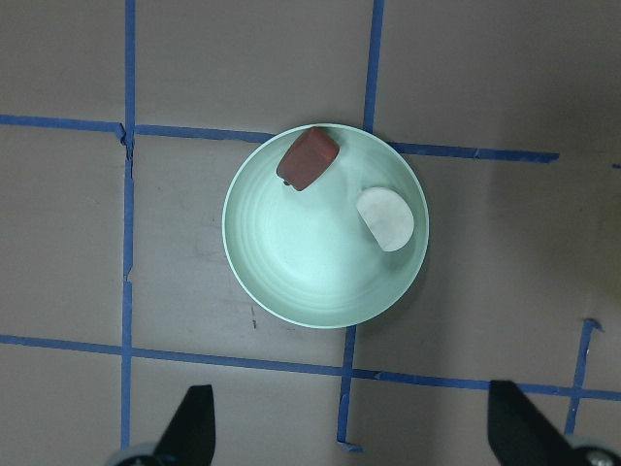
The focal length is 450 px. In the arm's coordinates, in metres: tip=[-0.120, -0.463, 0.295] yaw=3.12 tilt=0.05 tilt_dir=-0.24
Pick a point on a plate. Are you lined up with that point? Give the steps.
Plate: pixel (305, 256)
Going straight down, the gripper lands at: (341, 260)
Offset right in the picture ≈ -0.037 m
Offset up in the picture ≈ 0.004 m
Picture right, in the arm's axes = (cos(yaw), sin(yaw)) = (cos(3.12), sin(3.12)) = (-1.000, 0.022)
Picture up, in the arm's axes = (-sin(yaw), cos(yaw)) = (-0.022, -1.000)
Move = offset right × picture right + offset up × picture up = -0.037 × (-1.000, 0.022) + 0.004 × (-0.022, -1.000) = (0.037, -0.005) m
Target = tip + move = (-0.120, -0.463) + (0.037, -0.005) = (-0.083, -0.468) m
Length of the move = √(0.037² + (-0.005)²) = 0.037 m
Lined up (within 0.02 m)? 0.037 ≥ 0.02, so no
